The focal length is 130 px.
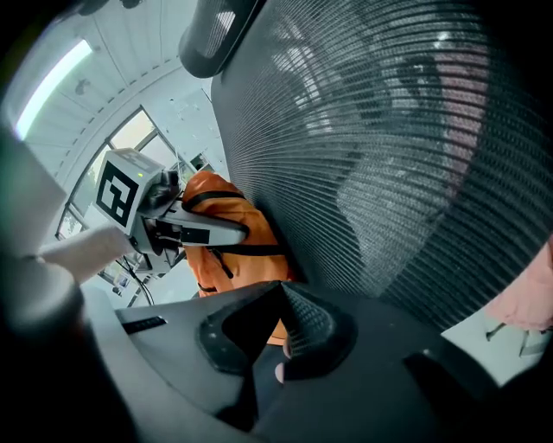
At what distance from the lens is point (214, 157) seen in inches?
72.58

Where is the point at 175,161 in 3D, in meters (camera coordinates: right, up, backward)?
(-2.171, 1.159, -2.182)

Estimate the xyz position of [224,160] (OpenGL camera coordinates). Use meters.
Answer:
(-0.978, 0.992, -2.094)

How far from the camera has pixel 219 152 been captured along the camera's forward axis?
200.3 centimetres

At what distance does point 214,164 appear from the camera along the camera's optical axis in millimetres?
1961

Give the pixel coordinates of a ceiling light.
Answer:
[52,82]

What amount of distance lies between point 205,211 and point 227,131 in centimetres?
20.6

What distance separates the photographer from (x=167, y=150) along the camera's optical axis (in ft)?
6.56

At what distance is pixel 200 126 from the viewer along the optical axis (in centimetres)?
167.5

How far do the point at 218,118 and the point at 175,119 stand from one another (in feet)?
7.28

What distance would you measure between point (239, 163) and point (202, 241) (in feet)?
0.58

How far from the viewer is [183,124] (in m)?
1.51

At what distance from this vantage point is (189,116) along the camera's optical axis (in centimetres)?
151.2

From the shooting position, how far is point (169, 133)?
4.751ft

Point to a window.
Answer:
(130, 134)

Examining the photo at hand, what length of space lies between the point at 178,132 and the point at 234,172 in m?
2.25

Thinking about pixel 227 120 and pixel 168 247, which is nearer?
pixel 168 247
